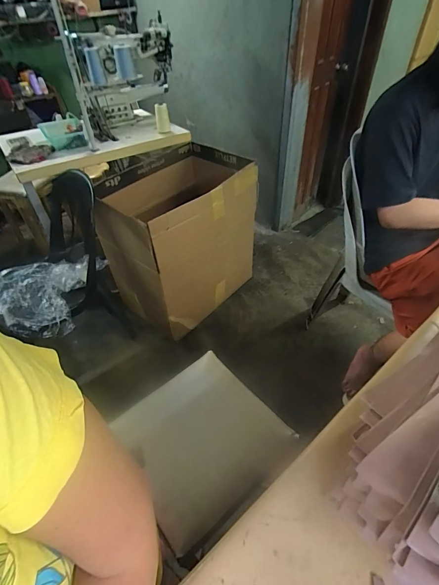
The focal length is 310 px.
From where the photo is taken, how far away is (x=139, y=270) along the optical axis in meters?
1.246

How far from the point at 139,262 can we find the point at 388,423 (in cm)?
103.6

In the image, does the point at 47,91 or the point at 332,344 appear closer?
the point at 332,344

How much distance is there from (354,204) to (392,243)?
0.544 ft

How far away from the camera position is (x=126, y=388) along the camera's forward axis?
149.1cm

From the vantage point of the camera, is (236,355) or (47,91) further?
(47,91)

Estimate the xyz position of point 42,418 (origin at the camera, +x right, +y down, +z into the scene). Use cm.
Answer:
(-10.8, 7.7, 18.9)

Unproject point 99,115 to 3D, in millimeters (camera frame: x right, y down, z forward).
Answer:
(-596, -879, 1544)

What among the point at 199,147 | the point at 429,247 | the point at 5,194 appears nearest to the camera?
the point at 429,247

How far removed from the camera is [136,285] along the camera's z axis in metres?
1.361

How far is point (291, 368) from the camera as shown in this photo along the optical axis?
1.402 meters

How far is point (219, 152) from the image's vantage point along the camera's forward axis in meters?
1.481

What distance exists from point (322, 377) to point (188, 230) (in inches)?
33.45

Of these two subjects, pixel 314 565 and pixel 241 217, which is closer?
pixel 314 565

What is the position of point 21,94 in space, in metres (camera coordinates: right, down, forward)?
(-1.283, -1.283, 2.012)

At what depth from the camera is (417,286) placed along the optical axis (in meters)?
0.857

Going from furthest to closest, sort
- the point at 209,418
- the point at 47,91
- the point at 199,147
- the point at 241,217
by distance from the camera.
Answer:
the point at 47,91 → the point at 199,147 → the point at 241,217 → the point at 209,418

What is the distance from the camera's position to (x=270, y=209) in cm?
209.8

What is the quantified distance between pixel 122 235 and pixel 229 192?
0.452 m

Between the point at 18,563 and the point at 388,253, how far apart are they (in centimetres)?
105.7

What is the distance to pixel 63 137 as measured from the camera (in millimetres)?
1312

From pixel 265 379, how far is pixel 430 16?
2396mm

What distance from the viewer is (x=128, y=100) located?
1594mm
